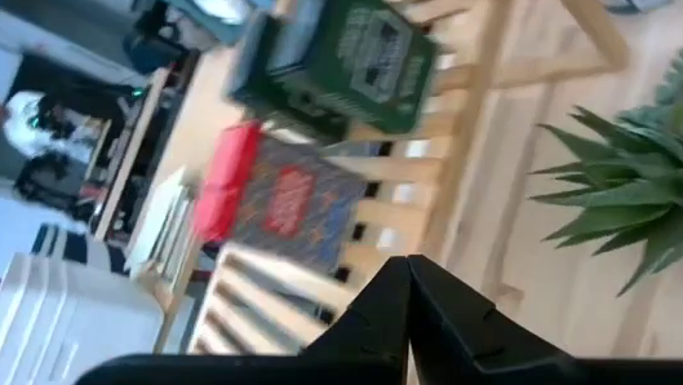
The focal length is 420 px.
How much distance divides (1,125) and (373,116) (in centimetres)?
368.4

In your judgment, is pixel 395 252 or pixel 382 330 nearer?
pixel 382 330

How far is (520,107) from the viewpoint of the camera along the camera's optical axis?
405mm

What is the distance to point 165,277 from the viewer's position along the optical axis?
1088 millimetres

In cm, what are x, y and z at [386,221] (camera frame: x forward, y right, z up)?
(24.0, 2.6, -1.7)

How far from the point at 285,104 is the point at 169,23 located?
3.357m

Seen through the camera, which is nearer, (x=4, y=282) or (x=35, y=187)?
(x=4, y=282)

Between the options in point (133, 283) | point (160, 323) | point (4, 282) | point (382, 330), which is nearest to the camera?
point (382, 330)

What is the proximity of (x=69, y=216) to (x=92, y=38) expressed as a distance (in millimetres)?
1656

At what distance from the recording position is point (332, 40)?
8.06 inches

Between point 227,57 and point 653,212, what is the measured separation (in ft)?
4.782

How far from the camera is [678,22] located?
1.026 feet

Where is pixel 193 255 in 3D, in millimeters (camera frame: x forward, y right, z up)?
(1083, -379, -161)

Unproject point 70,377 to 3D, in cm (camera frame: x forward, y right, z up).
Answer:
(92.9, -59.8, -40.9)

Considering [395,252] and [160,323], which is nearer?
[395,252]

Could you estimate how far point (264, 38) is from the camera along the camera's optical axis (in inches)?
10.34

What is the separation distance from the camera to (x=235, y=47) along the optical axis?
1.447m

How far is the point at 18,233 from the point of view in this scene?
12.709ft

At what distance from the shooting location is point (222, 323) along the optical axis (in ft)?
1.233

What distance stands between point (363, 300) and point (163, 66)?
350.0 centimetres

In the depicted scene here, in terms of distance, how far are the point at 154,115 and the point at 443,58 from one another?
10.470 ft

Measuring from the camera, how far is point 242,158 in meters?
0.224

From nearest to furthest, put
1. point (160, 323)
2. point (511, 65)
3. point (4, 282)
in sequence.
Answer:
point (511, 65), point (4, 282), point (160, 323)
